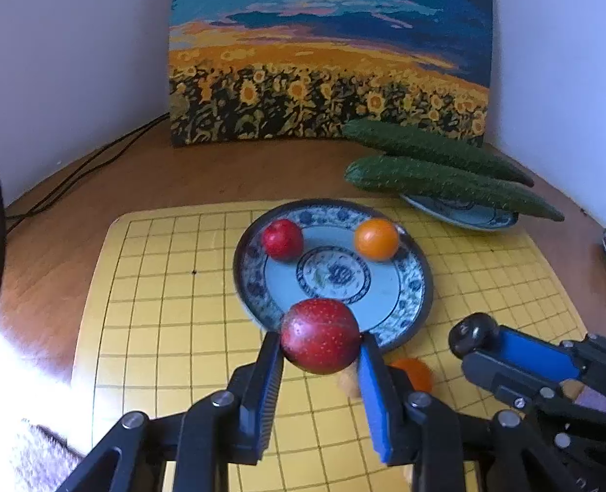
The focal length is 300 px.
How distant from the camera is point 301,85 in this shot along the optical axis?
35.0 cm

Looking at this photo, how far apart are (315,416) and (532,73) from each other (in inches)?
23.99

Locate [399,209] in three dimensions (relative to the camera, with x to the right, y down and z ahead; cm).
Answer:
(9.7, -3.8, 29.5)

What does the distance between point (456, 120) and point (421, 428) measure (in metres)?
0.479

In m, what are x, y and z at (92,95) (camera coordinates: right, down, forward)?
(-0.293, -0.212, 0.302)

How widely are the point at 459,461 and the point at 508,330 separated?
0.105m

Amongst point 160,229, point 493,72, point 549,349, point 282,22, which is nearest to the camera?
point 549,349

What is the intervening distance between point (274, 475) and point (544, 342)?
16.2 centimetres

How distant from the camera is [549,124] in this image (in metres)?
0.378

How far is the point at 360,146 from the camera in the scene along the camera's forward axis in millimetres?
392

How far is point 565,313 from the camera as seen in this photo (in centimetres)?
21.7

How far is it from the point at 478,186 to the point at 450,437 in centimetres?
26.0

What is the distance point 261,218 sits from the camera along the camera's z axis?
241mm

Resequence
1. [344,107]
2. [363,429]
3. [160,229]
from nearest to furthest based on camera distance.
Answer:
[363,429], [160,229], [344,107]

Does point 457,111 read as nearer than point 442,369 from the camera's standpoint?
No

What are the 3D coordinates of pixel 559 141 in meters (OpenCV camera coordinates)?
(0.465, -0.205, 0.378)

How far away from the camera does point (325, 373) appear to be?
0.107m

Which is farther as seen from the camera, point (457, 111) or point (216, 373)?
point (457, 111)

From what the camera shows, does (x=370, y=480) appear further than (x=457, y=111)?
No

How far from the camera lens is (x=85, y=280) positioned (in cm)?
20.7

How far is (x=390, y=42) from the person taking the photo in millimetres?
336

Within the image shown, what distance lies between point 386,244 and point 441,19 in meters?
0.387

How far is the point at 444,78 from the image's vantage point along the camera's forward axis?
371mm
